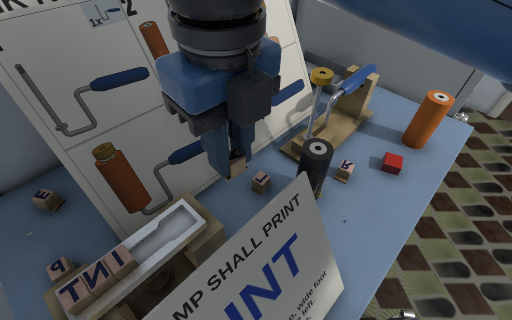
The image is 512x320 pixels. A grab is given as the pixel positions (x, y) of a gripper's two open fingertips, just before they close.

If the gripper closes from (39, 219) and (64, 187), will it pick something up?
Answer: Yes

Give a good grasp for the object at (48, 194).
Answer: [[39, 215], [60, 191]]

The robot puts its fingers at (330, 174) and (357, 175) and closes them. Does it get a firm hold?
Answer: No

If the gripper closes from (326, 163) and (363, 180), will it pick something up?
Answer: Yes

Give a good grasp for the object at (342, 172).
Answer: [[326, 165], [362, 182]]

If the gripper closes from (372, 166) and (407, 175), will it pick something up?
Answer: Yes

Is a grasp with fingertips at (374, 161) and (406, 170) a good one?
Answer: Yes

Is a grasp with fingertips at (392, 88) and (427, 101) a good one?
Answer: No

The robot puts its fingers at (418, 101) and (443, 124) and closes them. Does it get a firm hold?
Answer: Yes

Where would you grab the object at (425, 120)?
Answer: [[412, 105], [451, 120]]

